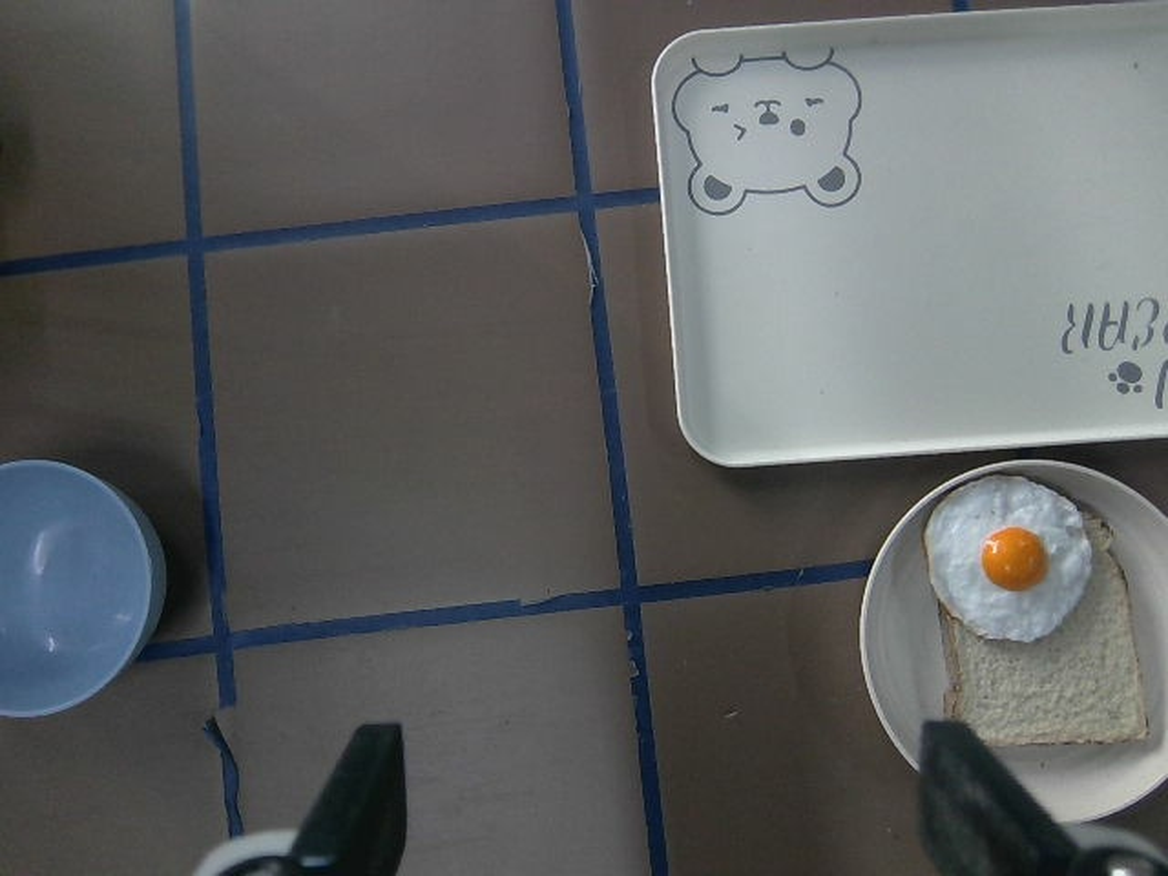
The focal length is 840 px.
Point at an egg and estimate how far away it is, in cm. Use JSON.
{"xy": [1008, 548], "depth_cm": 46.0}
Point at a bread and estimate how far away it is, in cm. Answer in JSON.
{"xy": [1068, 685], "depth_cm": 46.8}
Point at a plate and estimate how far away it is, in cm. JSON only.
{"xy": [1084, 783], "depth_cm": 46.9}
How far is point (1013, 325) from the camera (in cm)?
50.5
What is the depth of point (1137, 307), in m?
0.505
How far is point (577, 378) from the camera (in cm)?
50.8
